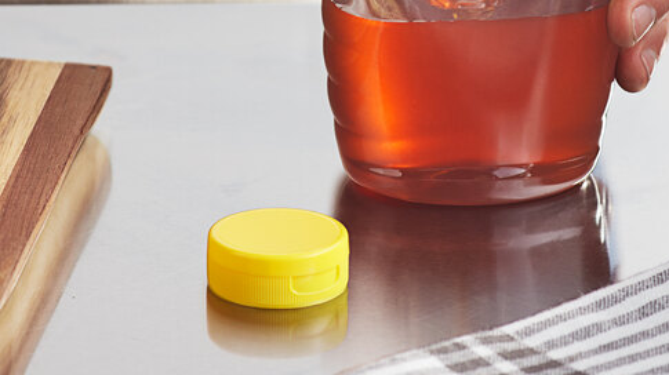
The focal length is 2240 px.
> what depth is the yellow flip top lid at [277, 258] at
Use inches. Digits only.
25.6
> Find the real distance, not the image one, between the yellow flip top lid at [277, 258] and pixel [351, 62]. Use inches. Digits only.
3.4
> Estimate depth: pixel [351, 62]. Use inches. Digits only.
28.1
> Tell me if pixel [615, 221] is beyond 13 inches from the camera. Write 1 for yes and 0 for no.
1
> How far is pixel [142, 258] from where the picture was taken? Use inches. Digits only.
27.0
